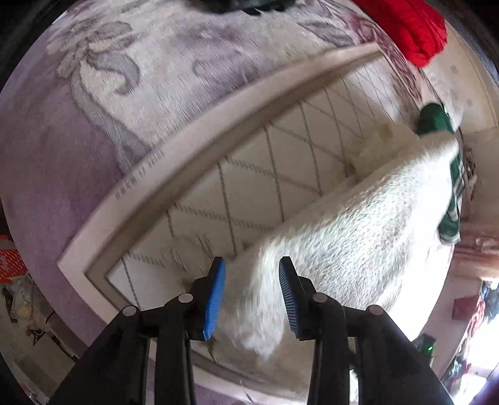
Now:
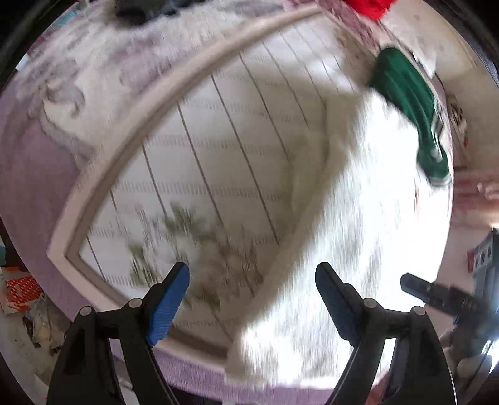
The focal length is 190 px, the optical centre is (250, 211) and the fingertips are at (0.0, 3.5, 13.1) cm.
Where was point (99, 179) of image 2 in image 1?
[153, 190]
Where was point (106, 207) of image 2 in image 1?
[158, 228]
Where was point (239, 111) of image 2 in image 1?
[322, 150]
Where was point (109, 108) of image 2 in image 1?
[176, 99]
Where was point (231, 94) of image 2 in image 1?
[316, 128]
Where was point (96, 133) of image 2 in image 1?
[153, 126]
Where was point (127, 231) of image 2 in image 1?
[182, 263]
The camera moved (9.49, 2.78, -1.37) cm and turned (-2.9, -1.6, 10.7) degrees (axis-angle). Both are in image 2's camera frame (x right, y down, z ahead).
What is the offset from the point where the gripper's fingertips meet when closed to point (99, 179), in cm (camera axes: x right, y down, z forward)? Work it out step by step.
Same point in image 1: (153, 190)
Lens distortion: too large to triangulate
Depth ≈ 17.7 cm
Right of the camera ≈ -18.4 cm
Down from the camera ≈ -3.9 cm
Offset = (right, down, depth) − fingertips = (-18.4, -3.9, 17.7) − (0.0, 3.5, 13.1) = (-18.4, -7.4, 4.6) cm
Between the fingers? no
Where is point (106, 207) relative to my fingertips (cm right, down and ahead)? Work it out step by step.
Same point in image 1: (158, 228)
Lens distortion: too large to triangulate
Depth ≈ 18.2 cm
Right of the camera ≈ -17.4 cm
Down from the camera ≈ -0.5 cm
Offset = (right, down, depth) − fingertips = (-17.4, -0.5, 18.2) − (0.0, 3.5, 13.1) = (-17.4, -4.0, 5.1) cm
Between the fingers? no
